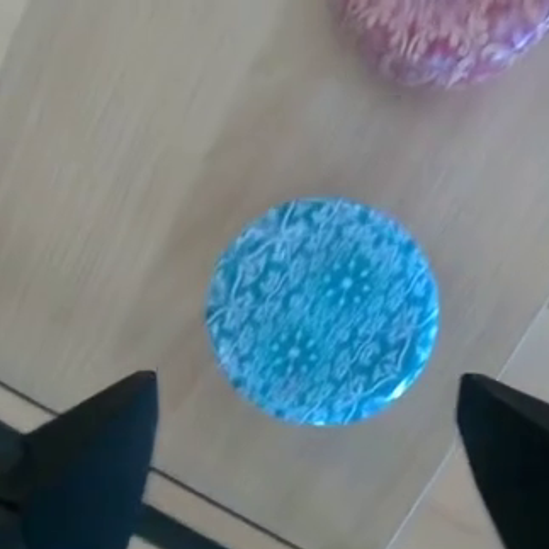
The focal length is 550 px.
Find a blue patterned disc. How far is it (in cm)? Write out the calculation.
Location: (320, 310)
Edge pixels: (206, 311), (439, 311)
Span in pixels = 439 - 206 = 233 px
Physical span ≈ 6.1 cm
Distance from the camera = focal length × physical span / span in pixels = 550 × 6.1 / 233 = 14.4 cm
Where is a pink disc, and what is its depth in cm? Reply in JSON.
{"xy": [452, 36], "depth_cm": 12.8}
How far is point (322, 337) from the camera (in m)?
0.145
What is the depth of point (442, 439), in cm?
18.2
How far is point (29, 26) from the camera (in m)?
0.179
